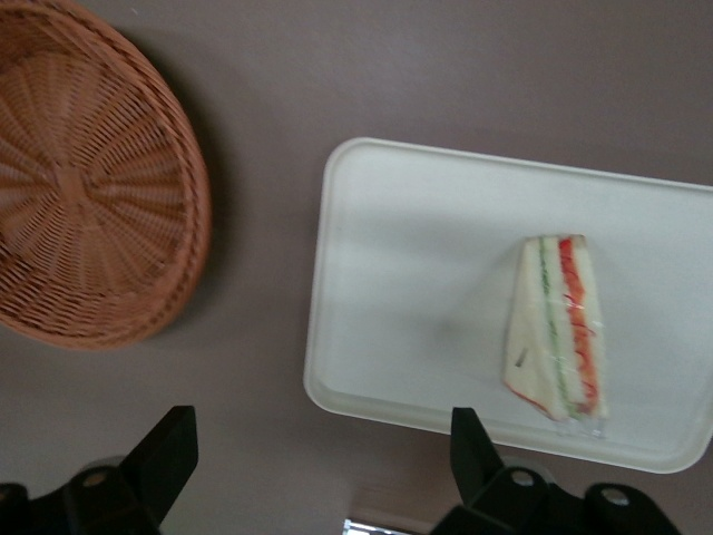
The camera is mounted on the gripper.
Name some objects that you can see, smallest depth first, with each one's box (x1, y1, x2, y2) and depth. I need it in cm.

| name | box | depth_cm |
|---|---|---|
| wrapped sandwich | [504, 235, 608, 424] | 30.9 |
| white tray | [304, 138, 713, 473] | 38.1 |
| brown wicker basket | [0, 0, 211, 349] | 39.9 |

